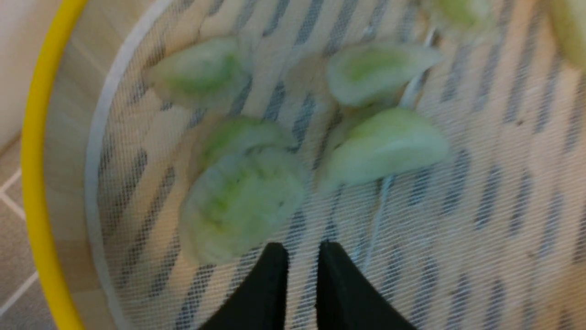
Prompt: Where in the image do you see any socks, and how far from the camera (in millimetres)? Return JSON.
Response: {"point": null, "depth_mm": null}

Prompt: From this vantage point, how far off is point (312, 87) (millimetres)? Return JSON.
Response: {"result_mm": 179}

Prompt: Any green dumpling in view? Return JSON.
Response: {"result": true}

